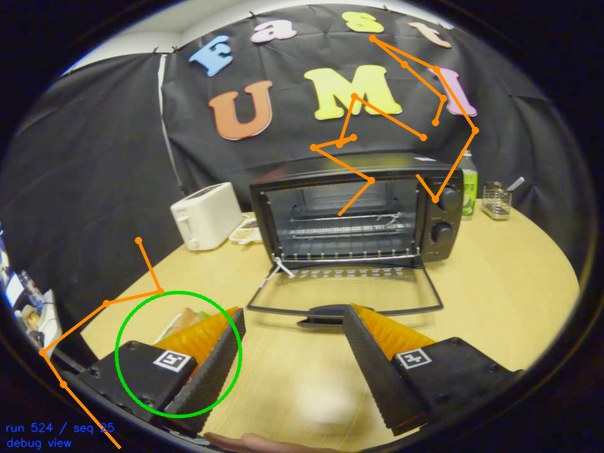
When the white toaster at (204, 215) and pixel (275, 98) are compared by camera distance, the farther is pixel (275, 98).
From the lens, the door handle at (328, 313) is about 234 mm away.
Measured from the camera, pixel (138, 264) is 706 mm away.
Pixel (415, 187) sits 277 mm from the camera.
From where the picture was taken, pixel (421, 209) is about 280 mm away.
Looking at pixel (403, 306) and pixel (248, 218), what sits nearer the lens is pixel (403, 306).
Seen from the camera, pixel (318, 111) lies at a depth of 698 mm.
